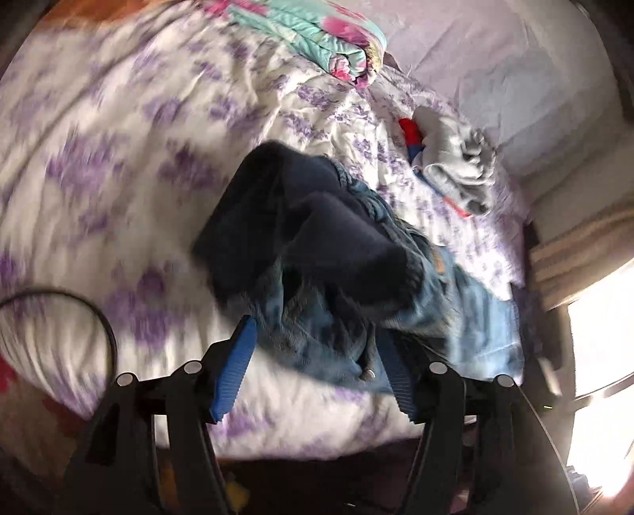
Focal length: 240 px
Operator: What's the range from the camera to the spot at pixel [306, 334]?
[1] 7 in [2] 5 in
Robot: [2] 5 in
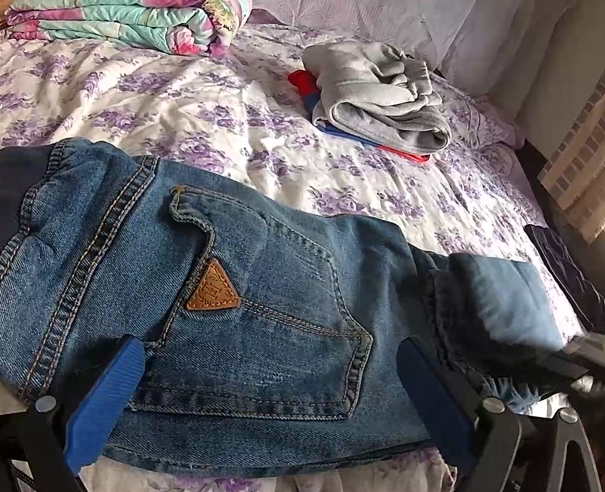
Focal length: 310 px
Operator: What's the range from the camera to the spot at pixel [171, 56]?
[1] 3 in [2] 14 in [3] 7 in
Robot: [2] 14 in
